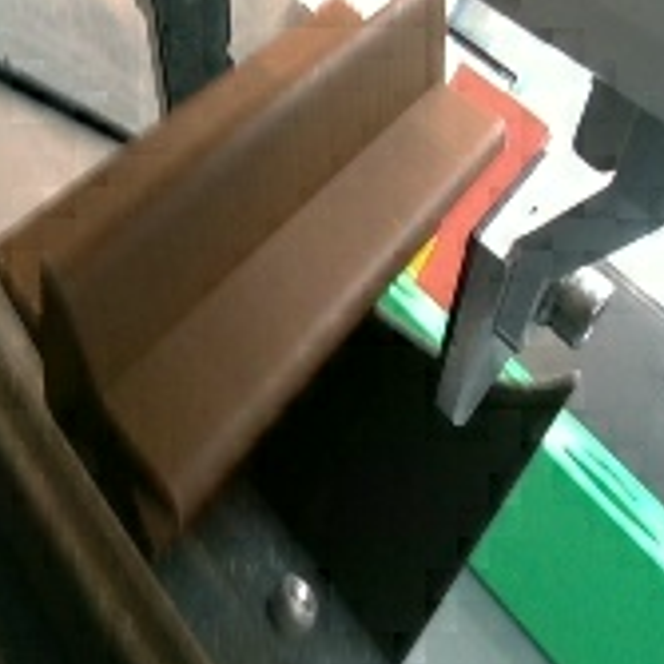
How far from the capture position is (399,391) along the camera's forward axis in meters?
0.154

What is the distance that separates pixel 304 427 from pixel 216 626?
0.051 metres

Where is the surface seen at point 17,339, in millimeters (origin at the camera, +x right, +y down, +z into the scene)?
(-76, 1, 144)

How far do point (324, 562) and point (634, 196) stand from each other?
0.100 meters

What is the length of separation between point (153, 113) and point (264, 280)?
33.3 cm

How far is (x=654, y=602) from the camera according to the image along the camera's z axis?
23.5 centimetres

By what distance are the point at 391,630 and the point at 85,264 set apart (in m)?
0.100

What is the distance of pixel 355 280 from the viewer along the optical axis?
4.77 inches

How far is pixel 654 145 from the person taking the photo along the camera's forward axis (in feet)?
0.286

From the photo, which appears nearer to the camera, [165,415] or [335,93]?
[165,415]

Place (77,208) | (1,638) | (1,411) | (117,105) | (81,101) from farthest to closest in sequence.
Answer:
(117,105) > (81,101) > (77,208) > (1,638) > (1,411)

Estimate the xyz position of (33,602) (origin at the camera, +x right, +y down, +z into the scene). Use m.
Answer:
(-0.051, 0.035, 0.102)

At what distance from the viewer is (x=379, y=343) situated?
156mm

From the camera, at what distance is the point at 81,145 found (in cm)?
32.6

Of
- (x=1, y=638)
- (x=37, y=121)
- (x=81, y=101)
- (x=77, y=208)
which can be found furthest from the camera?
(x=81, y=101)

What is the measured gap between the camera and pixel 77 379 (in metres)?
0.103

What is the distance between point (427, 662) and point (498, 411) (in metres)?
0.072

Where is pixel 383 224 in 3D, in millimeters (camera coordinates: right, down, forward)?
(10, -16, 128)

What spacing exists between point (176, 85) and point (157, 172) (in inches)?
1.51

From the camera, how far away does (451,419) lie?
0.464ft

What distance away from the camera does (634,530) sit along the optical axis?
0.247 metres

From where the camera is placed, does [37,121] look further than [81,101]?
No

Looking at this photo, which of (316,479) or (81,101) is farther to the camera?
(81,101)
